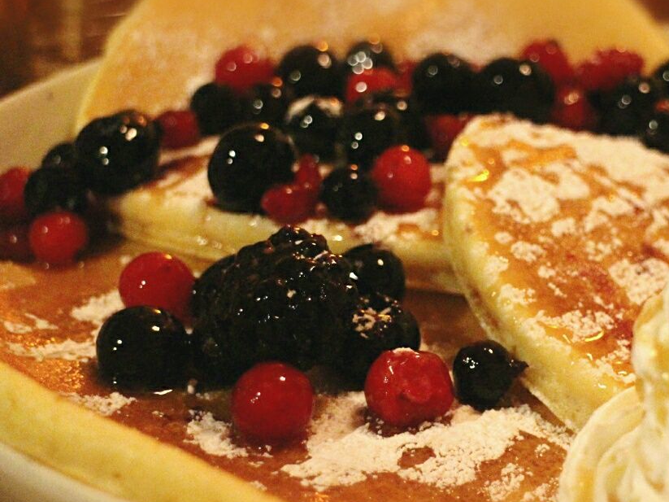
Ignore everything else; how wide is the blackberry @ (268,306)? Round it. 0.02 m
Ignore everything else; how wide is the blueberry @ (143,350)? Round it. 0.01 m
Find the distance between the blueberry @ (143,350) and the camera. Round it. 0.19 m
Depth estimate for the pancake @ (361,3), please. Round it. 0.29 m
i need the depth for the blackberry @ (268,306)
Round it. 0.19 m
